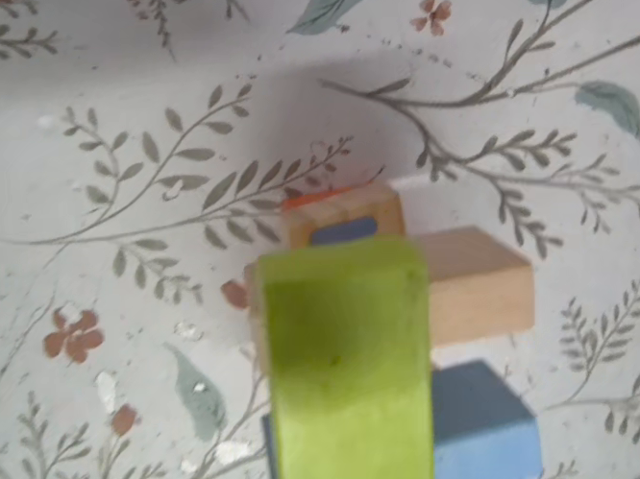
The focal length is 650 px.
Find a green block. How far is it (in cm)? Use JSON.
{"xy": [345, 297], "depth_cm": 11.4}
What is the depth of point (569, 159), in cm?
19.4
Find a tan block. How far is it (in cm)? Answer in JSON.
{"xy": [370, 201], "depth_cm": 15.9}
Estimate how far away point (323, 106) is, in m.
0.18
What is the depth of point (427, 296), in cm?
11.6
